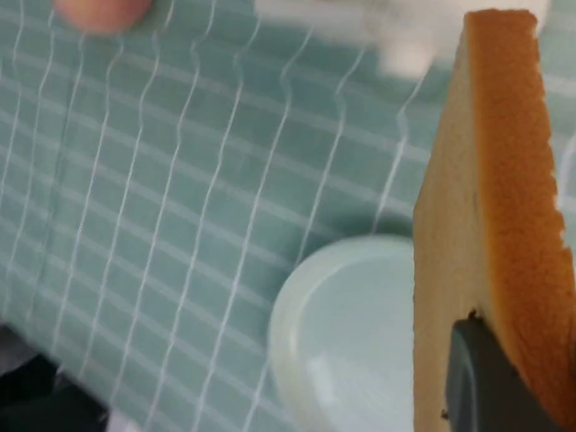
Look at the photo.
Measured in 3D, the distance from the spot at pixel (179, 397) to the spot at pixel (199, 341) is 60 millimeters.
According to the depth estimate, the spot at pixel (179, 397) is 517 millimeters from the camera.
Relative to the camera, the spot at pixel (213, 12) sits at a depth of 512 millimeters.
